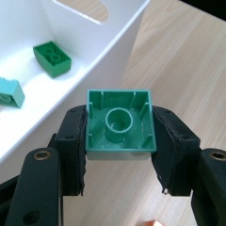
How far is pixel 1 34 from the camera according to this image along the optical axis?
0.842ft

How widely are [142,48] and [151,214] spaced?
0.834 ft

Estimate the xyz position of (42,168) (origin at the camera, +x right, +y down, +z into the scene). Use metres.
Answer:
(-0.022, 0.017, 0.063)

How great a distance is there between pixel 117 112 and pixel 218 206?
5.3cm

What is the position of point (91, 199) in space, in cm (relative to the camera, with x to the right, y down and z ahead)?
(-2.3, 9.3, 21.7)

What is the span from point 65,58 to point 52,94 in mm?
55

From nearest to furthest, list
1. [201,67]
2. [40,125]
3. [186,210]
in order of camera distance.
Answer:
[40,125] → [186,210] → [201,67]

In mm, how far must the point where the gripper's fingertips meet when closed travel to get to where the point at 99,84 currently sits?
47

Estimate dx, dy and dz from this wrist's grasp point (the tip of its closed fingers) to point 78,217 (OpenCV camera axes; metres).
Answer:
(-0.038, 0.099, 0.093)

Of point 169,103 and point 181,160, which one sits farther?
point 169,103

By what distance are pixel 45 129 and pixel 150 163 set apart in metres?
0.18

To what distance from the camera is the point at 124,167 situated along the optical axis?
0.789ft

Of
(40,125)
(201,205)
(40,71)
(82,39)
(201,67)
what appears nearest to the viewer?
(201,205)

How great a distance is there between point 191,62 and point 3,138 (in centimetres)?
30.7

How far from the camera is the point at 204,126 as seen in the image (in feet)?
0.94

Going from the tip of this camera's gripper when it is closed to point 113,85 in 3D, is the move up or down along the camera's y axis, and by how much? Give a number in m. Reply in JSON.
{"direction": "up", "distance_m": 0.036}

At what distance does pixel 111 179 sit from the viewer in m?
0.23

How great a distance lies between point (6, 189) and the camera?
64 millimetres

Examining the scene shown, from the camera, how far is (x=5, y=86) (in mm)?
226

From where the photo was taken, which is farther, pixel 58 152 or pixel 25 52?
pixel 25 52

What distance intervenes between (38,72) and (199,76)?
251 millimetres

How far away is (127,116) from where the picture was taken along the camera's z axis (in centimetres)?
9.3

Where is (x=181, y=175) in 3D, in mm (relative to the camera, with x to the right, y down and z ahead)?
(23, 21, 70)

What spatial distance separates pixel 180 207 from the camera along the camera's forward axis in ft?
0.75

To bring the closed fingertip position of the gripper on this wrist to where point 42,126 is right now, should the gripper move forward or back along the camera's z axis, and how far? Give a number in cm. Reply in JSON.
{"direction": "back", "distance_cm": 1.7}

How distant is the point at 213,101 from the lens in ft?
1.02

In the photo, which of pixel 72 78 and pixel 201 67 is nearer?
pixel 72 78
